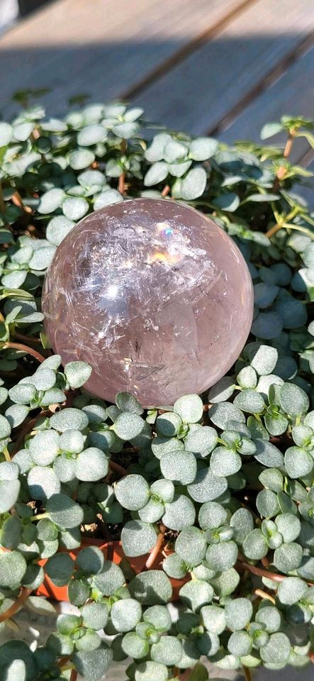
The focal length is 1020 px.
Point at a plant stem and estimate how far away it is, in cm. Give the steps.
Pixel: (286, 155)
Endpoints: (275, 191), (293, 129)
Size in pixels = sqrt((293 - 275)**2 + (191 - 129)**2) = 65 px
Real size ~ 1.9 cm
Depth = focal length * real size / size in pixels = 1020 * 1.9 / 65 = 29.8 cm
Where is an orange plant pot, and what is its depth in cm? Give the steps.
Pixel: (109, 555)
Endpoints: (45, 574), (187, 579)
Size in pixels = sqrt((187 - 45)**2 + (579 - 574)**2) = 142 px
Real size ~ 3.2 cm
Depth = focal length * real size / size in pixels = 1020 * 3.2 / 142 = 23.0 cm
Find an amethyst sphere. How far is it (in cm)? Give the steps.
Pixel: (149, 301)
Endpoints: (52, 262), (245, 338)
Size in pixels = sqrt((245 - 52)**2 + (338 - 262)**2) = 207 px
Real size ~ 4.7 cm
Depth = focal length * real size / size in pixels = 1020 * 4.7 / 207 = 23.2 cm
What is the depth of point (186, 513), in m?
0.214
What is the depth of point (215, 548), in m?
0.212
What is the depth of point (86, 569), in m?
0.211
